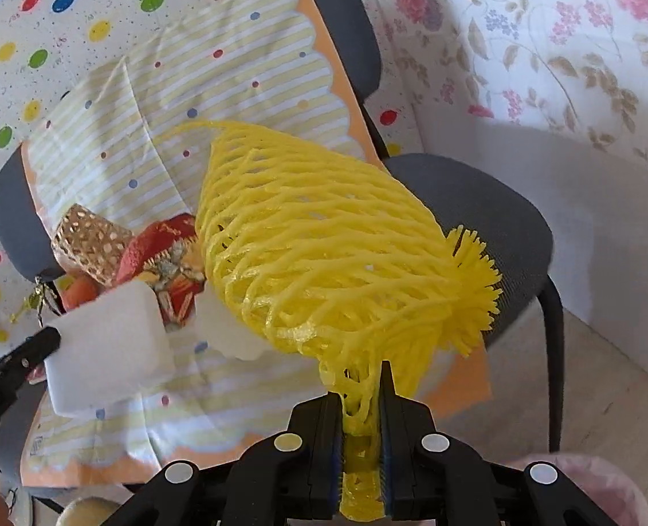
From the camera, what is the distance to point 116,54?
0.543 m

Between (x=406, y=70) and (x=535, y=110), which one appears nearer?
(x=535, y=110)

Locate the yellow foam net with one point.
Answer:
(319,252)

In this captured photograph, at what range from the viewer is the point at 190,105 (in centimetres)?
45.8

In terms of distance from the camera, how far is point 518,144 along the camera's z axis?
1.879 feet

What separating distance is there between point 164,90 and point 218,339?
38.6 cm

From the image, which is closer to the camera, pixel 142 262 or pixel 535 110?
pixel 142 262

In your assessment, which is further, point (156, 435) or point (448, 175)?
point (448, 175)

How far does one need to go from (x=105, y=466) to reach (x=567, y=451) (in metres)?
0.696

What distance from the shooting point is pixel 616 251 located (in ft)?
1.485

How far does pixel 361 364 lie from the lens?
9.9 cm

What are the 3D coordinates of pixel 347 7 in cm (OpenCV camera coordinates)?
(2.4, -37.7, 42.0)

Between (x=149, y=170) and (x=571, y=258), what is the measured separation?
0.771m

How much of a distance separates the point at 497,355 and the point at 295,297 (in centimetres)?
70.3

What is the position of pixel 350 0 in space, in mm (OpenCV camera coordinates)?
(28, -391, 418)

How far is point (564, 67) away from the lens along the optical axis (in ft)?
1.238

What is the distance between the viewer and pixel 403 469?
6.6cm

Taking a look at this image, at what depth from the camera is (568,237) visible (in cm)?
56.2
